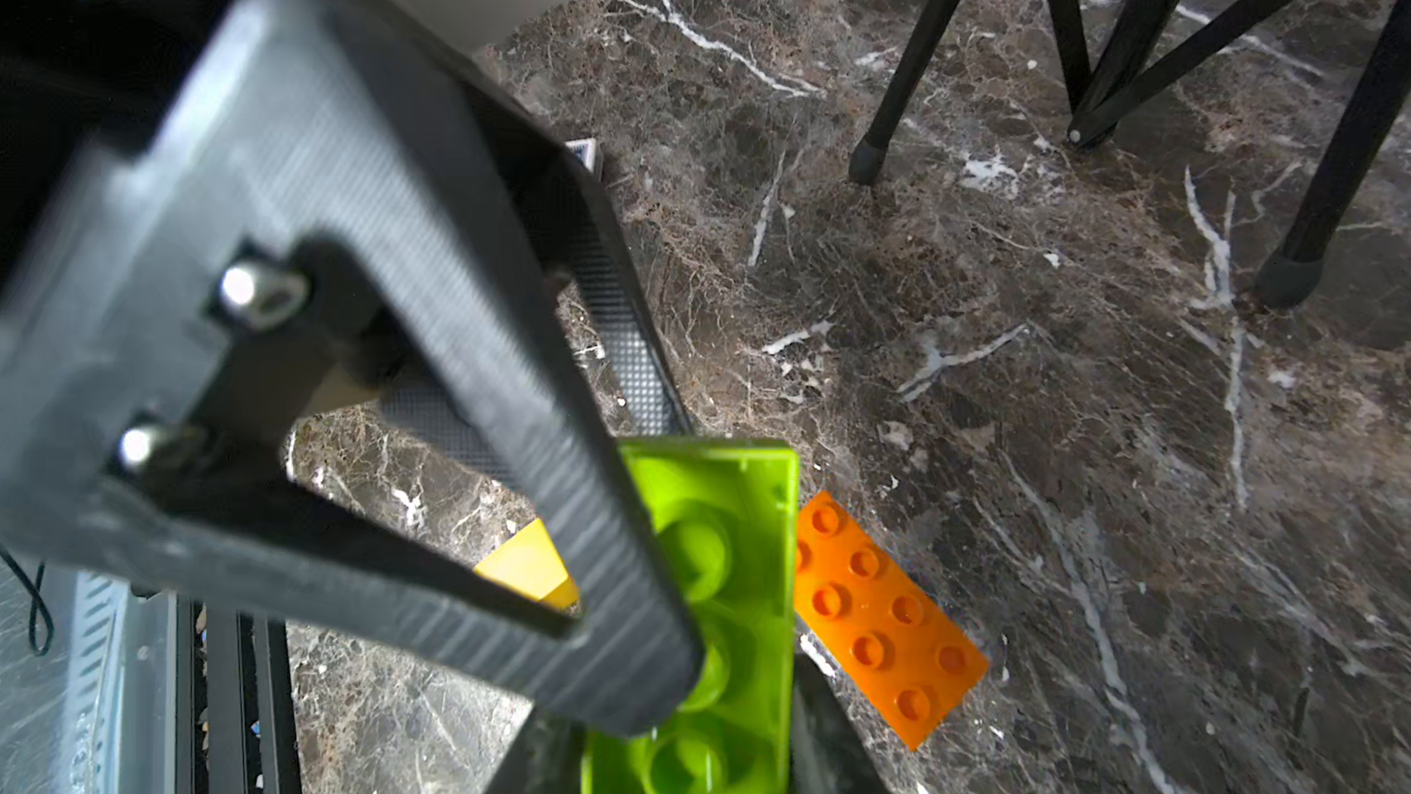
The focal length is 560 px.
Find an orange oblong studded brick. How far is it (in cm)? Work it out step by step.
Position in the image: (901, 649)
Endpoints: (833, 653), (911, 579)
Size in the image = sqrt((911 - 833)^2 + (653 - 579)^2) = 108 px
Physical size: about 3.1 cm
Distance = focal length * physical size / size in the image = 560 * 3.1 / 108 = 16.1 cm
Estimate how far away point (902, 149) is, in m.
0.343
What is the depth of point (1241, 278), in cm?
26.6
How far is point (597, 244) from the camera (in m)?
0.113
